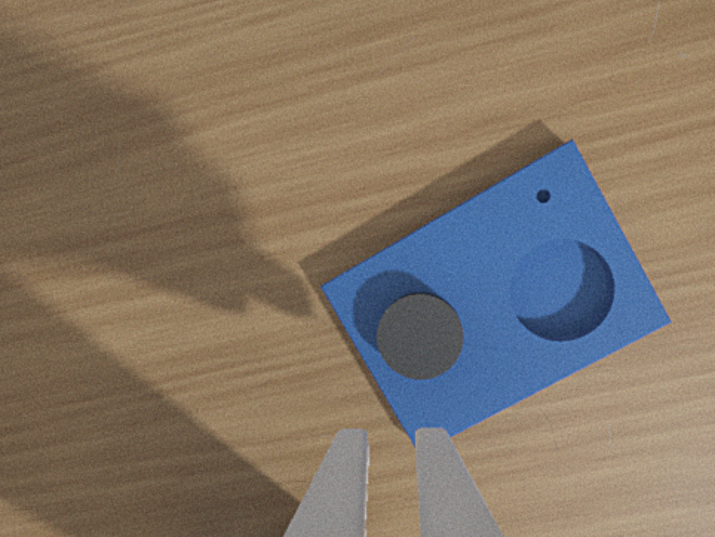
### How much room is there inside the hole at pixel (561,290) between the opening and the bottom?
approximately 0.7 cm

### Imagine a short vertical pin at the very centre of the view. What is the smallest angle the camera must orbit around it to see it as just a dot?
approximately 9 deg

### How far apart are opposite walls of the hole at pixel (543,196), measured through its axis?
approximately 0.4 cm

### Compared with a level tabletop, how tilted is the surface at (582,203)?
approximately 0 deg

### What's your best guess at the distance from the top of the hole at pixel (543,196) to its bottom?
approximately 0.4 cm

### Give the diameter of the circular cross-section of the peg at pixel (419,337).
approximately 2.5 cm

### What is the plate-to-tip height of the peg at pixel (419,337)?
approximately 0.8 cm

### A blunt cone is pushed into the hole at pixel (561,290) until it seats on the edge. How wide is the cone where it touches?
approximately 3.0 cm

